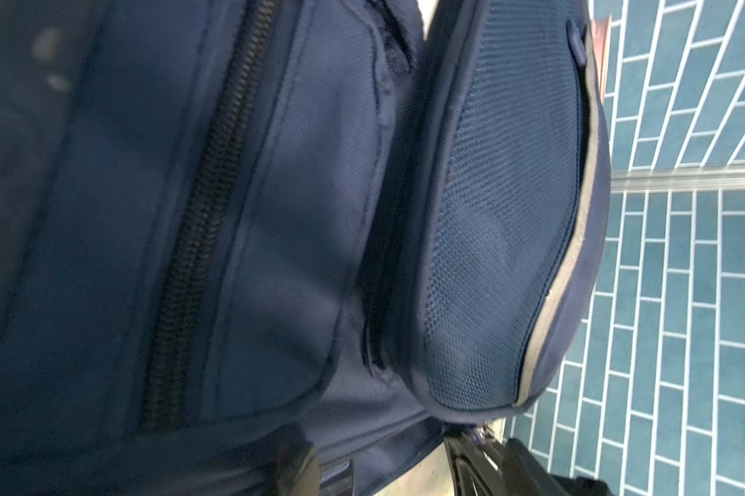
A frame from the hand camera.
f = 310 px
> is the zip located at (162, 406) down or up from the bag located at (220, 201) in the photo? select one
A. up
B. down
B
> Select right or left: where are the gripper jaws relative to the bag located at (220, 201) in the photo?
A. right
B. left
A
> Which sideways direction is away from the zip located at (162, 406) for the gripper, left or right?
A. right
B. left
A
> Advancing 2 centimeters: do the gripper fingertips pass the bag located at (220, 201)?
A. No
B. Yes
B
